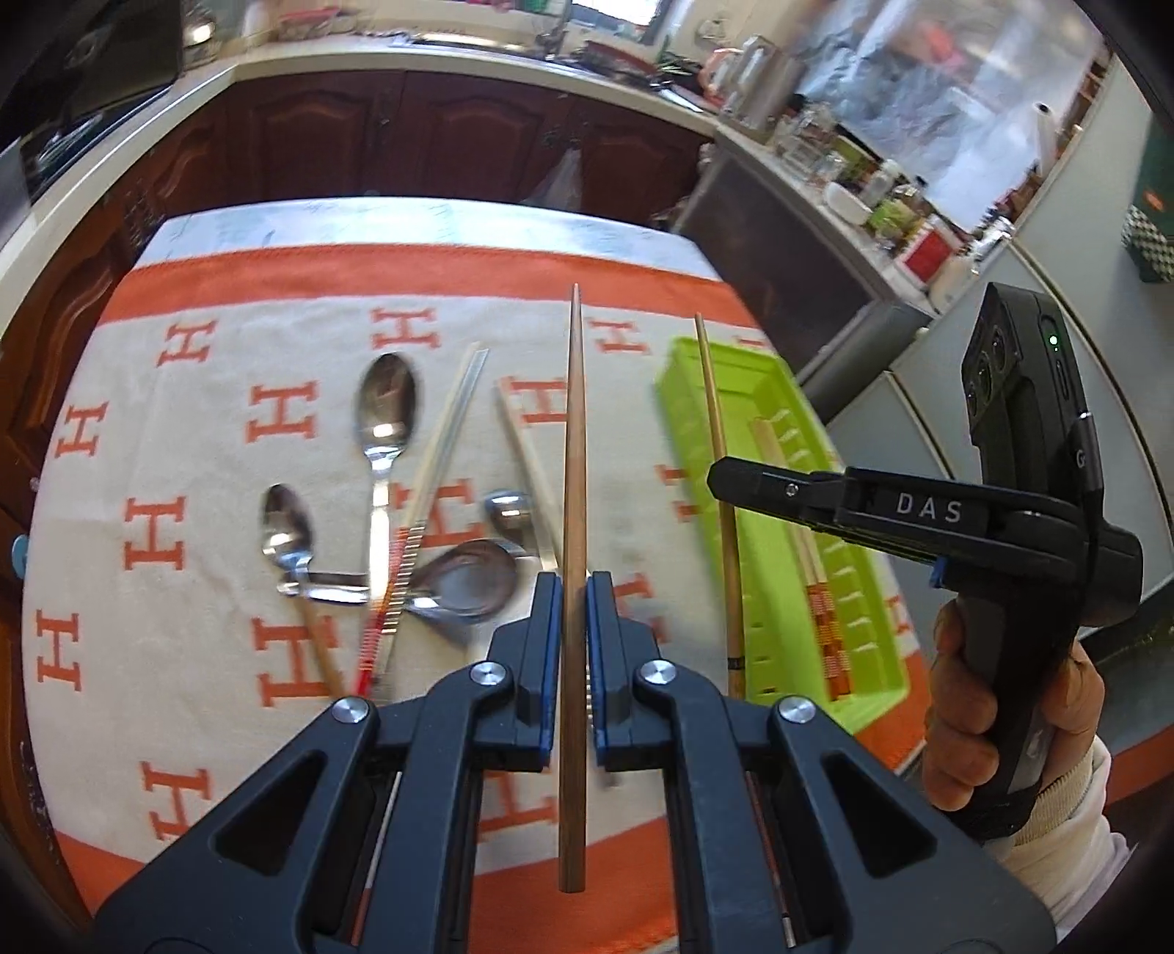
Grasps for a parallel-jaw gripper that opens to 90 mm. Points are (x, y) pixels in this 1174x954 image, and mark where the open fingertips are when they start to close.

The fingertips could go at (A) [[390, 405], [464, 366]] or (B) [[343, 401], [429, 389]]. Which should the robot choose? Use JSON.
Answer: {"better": "B", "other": "finger_hits_object"}

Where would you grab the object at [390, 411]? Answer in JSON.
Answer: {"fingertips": [[341, 408], [433, 408]]}

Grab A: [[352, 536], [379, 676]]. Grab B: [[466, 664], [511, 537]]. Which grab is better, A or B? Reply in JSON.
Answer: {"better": "B", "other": "slips"}

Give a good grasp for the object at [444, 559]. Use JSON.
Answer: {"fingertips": [[442, 522], [467, 663]]}

